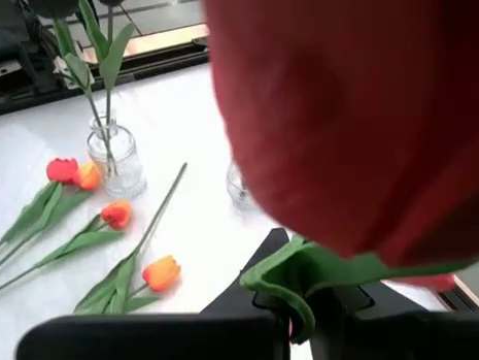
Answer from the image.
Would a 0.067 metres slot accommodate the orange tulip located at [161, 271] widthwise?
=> Yes.
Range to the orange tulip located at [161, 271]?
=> 0.411 metres.
